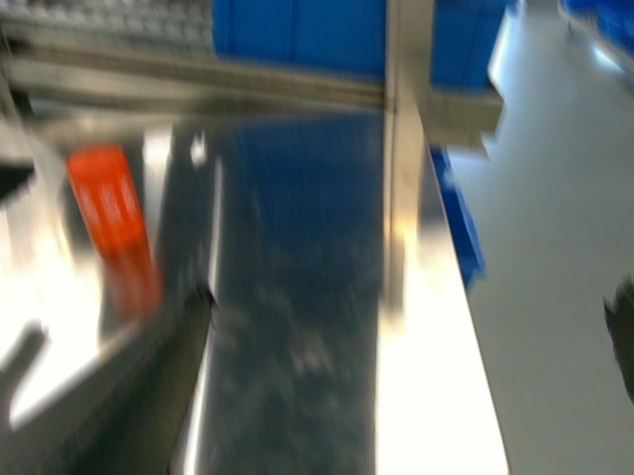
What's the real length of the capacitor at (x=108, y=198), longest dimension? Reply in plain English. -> It measures roughly 3.7 inches.
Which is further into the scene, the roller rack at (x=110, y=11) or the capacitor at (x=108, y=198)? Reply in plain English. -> The roller rack, by depth.
